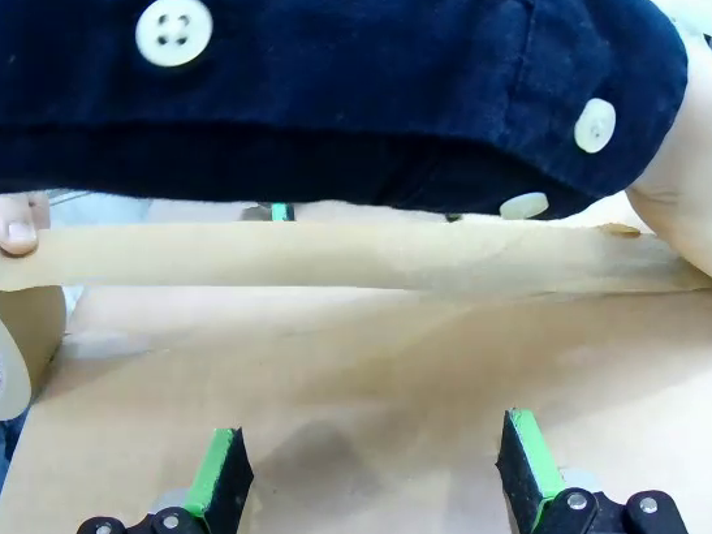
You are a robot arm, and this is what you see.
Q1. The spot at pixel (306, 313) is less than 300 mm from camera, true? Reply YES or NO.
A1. NO.

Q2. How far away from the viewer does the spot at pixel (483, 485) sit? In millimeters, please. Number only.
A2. 234

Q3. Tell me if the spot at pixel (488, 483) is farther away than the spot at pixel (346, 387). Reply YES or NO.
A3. NO.

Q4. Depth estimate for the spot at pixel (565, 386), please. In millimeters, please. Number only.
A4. 275

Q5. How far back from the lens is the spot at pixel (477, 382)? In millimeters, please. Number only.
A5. 288

